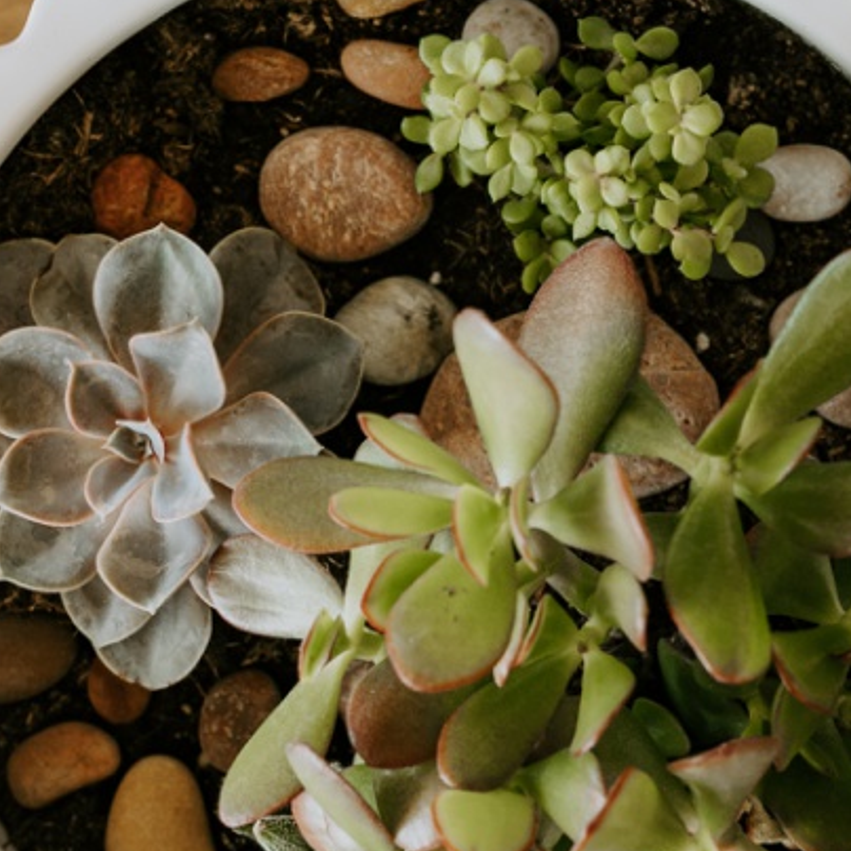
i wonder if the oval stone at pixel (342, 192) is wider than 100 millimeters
no
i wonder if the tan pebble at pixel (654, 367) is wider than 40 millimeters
yes
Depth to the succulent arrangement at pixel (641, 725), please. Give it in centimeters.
54.6
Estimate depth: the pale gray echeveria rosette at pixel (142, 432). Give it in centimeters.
58.3
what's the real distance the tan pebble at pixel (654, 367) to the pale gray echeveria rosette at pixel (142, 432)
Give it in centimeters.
12.0
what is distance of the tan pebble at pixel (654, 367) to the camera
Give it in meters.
0.609
